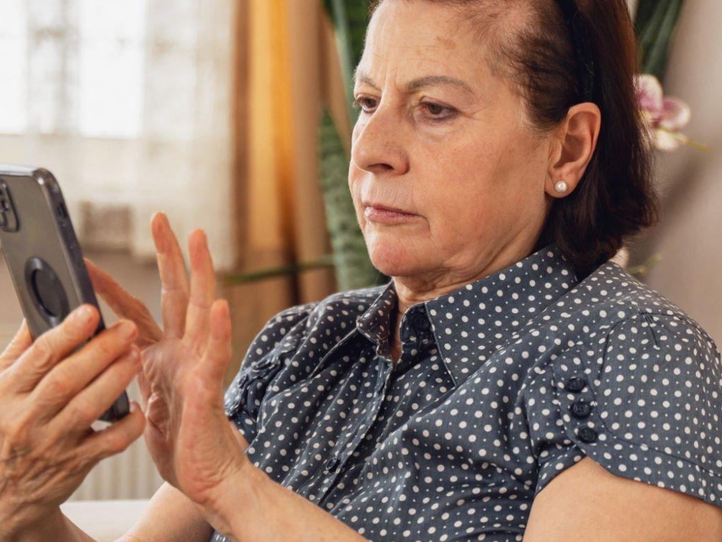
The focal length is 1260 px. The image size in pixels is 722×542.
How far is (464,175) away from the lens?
1.02m

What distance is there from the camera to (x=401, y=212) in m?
1.04

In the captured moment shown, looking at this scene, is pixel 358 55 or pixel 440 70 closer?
pixel 440 70

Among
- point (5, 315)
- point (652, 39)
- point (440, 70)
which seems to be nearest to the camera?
point (440, 70)

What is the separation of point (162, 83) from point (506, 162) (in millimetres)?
1319

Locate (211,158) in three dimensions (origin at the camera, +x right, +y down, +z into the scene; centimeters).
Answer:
(-27, -20, 226)

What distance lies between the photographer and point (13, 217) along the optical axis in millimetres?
869

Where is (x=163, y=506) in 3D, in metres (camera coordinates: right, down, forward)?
(-0.19, 0.22, 1.16)

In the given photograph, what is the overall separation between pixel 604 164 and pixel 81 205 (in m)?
1.29

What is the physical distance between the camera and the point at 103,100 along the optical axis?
2225 mm

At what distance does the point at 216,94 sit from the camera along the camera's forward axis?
2.27 metres

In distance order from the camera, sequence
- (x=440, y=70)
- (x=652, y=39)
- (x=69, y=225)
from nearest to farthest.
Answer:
(x=69, y=225)
(x=440, y=70)
(x=652, y=39)

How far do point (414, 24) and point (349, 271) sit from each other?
90cm

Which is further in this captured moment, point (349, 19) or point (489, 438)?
point (349, 19)

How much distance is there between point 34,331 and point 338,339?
0.34 metres

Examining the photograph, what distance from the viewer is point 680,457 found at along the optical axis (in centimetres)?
84

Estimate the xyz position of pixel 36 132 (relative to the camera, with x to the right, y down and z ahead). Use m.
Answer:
(-0.56, -0.24, 2.15)

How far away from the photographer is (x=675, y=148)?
1.84 meters

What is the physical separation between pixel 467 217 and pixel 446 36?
0.48ft

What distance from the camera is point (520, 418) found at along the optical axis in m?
0.93

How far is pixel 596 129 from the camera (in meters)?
1.07

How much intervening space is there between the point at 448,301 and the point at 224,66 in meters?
1.36

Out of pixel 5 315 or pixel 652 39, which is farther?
pixel 5 315
